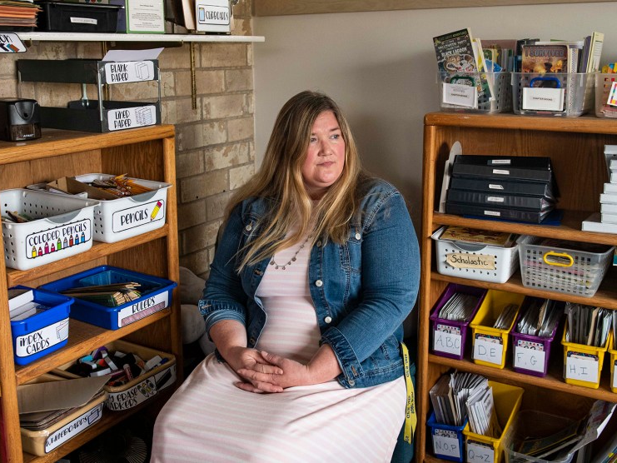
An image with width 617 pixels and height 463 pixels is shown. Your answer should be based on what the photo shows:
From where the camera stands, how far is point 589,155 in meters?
2.23

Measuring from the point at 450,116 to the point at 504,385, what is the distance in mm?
993

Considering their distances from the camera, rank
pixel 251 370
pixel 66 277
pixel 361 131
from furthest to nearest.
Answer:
1. pixel 361 131
2. pixel 66 277
3. pixel 251 370

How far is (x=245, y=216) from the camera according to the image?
2.14 metres

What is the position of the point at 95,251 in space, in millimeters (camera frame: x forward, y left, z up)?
(1922, 564, -52)

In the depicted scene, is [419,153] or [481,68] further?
[419,153]

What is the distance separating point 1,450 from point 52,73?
3.18 feet

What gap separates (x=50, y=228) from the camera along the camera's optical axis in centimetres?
178

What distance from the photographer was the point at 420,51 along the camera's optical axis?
8.02ft

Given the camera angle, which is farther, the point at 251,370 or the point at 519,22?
the point at 519,22

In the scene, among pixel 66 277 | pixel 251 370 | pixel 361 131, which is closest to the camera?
pixel 251 370

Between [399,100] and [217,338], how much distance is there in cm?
107

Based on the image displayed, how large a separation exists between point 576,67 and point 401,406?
41.0 inches

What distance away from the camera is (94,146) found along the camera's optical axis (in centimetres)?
187

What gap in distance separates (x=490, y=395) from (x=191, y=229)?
1200mm

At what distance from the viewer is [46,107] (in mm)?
1968

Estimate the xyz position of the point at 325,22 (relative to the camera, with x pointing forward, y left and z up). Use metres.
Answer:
(2.63, -0.06, 0.76)

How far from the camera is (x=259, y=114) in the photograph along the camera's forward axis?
9.56ft

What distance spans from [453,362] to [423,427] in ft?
0.80

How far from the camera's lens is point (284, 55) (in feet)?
9.09

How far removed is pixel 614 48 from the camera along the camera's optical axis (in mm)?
2126

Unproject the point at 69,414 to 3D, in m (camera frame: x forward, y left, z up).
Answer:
(1.94, 0.64, -0.49)

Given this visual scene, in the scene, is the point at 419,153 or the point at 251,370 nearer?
the point at 251,370
